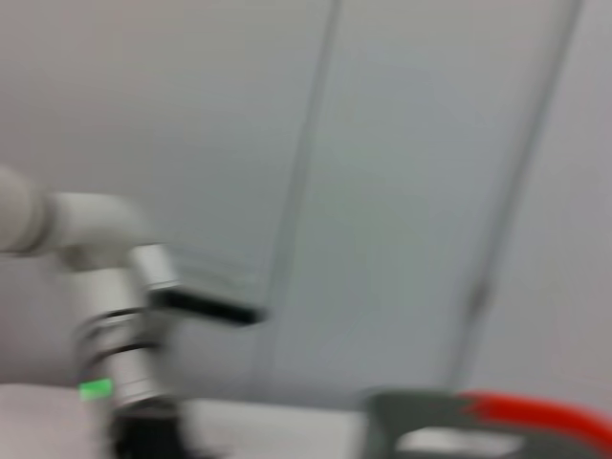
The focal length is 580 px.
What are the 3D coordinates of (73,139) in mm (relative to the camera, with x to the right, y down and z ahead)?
(-254, -100, 621)

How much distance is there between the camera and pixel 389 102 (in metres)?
0.634

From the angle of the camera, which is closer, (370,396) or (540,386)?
(370,396)

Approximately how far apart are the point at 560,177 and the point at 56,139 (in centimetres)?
55.7

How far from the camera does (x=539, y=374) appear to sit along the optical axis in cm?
76.8

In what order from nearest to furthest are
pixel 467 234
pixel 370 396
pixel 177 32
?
pixel 370 396 → pixel 177 32 → pixel 467 234

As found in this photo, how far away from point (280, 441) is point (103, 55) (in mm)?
468

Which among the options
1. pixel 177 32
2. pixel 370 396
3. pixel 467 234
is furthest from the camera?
pixel 467 234

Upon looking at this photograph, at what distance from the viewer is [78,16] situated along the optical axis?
0.591m

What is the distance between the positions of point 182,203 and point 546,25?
441mm

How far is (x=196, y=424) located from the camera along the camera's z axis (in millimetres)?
674

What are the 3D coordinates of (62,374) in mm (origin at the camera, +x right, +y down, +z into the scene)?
(-309, 176, 727)

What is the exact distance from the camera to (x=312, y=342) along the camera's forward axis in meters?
0.741

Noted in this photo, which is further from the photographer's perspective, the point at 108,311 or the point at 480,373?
the point at 480,373

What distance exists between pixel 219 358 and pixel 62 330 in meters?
0.191

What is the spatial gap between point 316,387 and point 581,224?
390 mm

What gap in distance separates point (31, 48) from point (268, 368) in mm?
458

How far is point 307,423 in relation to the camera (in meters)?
0.724

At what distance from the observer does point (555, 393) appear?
2.553ft

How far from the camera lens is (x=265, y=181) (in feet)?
2.134

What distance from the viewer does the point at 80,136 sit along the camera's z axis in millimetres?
621

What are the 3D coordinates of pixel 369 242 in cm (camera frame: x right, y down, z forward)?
(6.9, 1.1, 68.8)

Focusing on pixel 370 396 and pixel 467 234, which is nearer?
pixel 370 396
